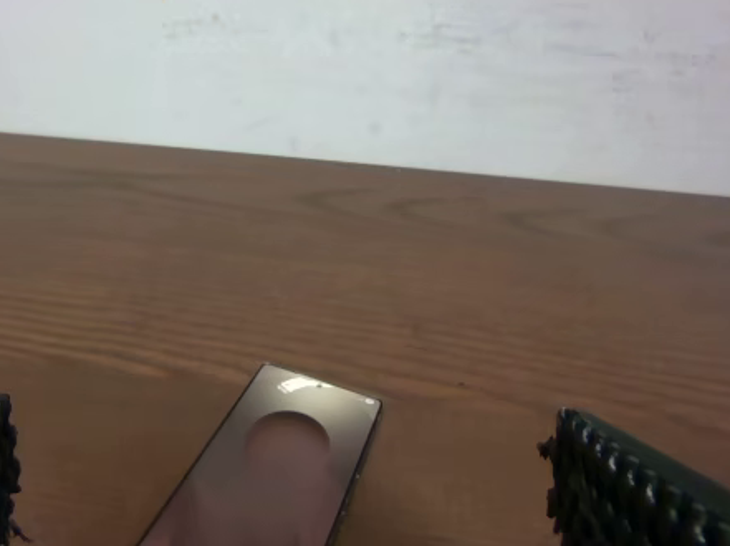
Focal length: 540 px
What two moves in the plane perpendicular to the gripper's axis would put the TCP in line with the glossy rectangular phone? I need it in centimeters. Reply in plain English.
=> To face the glossy rectangular phone head-on, the hand should translate 1.6 centimeters to the left and 14.5 centimeters down.
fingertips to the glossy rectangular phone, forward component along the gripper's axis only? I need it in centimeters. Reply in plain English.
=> The approach depth from the fingertips to the glossy rectangular phone is about 10.9 centimeters.
